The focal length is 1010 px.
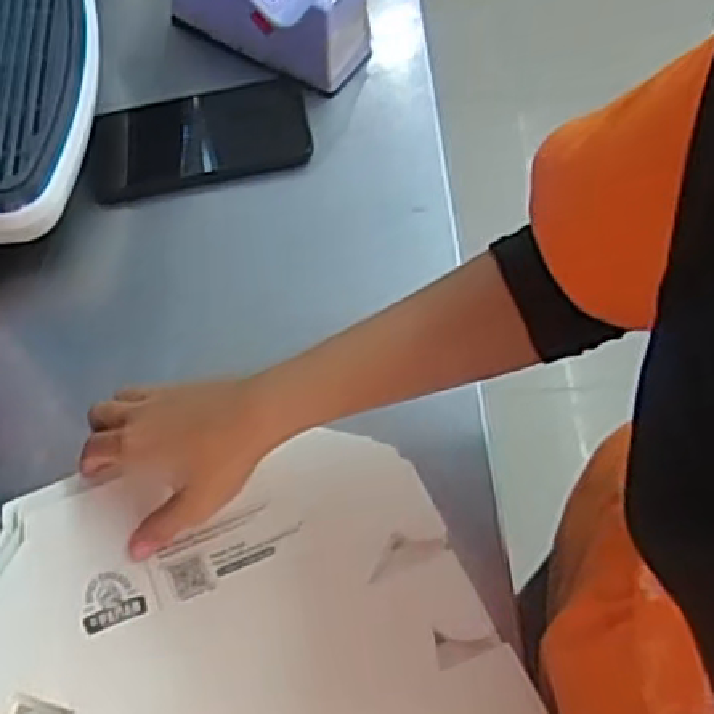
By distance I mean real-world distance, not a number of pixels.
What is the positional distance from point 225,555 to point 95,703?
11.0 cm

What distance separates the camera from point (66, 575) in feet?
1.919

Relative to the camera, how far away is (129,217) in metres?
0.744

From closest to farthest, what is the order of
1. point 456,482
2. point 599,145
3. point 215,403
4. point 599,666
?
point 599,145 → point 599,666 → point 215,403 → point 456,482

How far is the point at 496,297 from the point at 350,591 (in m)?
0.191

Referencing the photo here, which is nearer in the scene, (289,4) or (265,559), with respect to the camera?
(265,559)

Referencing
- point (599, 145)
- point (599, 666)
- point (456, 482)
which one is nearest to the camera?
point (599, 145)

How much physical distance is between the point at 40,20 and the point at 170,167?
14.4 cm

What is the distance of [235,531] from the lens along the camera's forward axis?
1.982ft

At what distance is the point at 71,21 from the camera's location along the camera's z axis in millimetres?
717

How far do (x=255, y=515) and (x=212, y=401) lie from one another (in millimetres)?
88

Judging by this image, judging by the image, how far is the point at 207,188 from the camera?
2.456ft

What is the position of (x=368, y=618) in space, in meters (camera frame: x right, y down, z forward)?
(0.005, 0.150, 0.587)

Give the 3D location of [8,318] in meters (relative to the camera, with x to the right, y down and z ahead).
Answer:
(-0.265, -0.029, 0.743)

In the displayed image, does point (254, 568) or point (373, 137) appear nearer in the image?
point (254, 568)

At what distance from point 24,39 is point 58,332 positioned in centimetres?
21.8

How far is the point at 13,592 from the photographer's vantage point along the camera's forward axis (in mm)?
579

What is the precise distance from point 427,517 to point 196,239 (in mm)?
284

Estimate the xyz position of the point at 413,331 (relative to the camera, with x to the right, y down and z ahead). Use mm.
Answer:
(29, -14, 545)

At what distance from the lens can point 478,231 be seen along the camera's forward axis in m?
2.628

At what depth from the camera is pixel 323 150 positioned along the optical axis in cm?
76.2

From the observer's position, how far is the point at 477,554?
2.441 feet

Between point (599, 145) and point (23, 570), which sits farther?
point (23, 570)
